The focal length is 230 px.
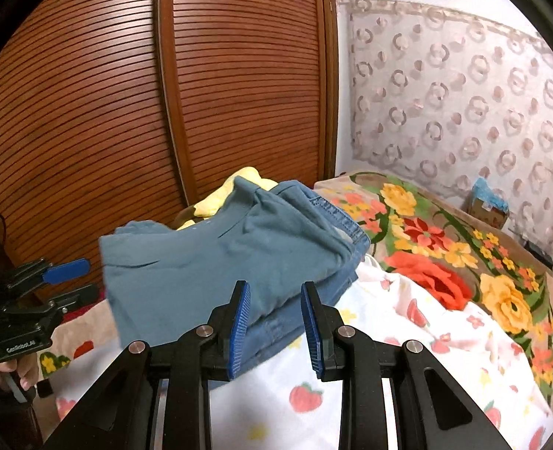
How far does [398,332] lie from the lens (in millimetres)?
264

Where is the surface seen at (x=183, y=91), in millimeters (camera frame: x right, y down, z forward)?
(-269, -394, 580)

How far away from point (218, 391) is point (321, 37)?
1.239 meters

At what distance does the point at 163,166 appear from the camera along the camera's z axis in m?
0.653

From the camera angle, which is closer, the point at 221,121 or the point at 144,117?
the point at 144,117

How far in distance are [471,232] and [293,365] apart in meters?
0.996

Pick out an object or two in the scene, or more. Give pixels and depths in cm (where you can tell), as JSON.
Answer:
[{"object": "blue pants", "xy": [232, 252]}, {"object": "bed sheet", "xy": [443, 356], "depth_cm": 21.9}]

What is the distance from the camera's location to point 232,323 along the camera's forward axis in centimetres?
8.5

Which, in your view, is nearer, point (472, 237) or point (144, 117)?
point (144, 117)

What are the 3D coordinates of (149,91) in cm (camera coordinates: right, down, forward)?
(-35.2, -37.9, 51.6)

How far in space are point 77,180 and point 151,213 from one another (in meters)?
0.273

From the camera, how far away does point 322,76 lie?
0.934 meters

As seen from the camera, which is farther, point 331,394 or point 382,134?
point 382,134

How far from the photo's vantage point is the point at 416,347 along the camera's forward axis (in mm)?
67

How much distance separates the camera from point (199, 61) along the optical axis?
561mm

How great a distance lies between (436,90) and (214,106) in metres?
1.533

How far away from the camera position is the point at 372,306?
11.98 inches

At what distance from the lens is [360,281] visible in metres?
0.349
